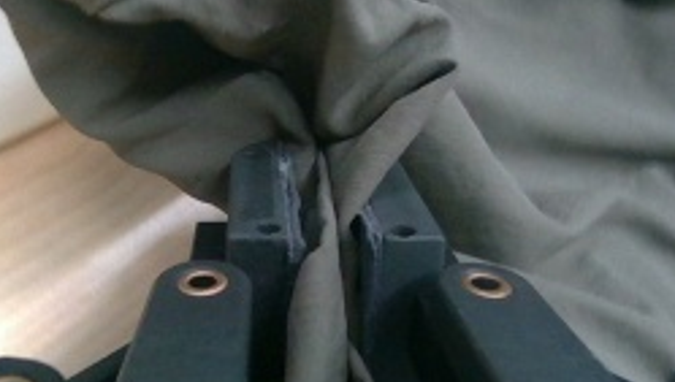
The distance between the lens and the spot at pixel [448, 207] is 5 in.
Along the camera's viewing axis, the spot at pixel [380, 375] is 3 in out.
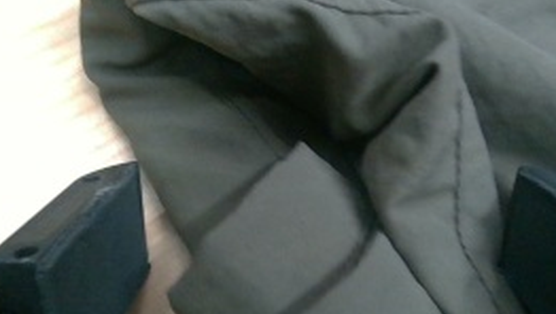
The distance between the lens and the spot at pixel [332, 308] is 3 in.
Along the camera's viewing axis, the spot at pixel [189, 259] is 4 in out.
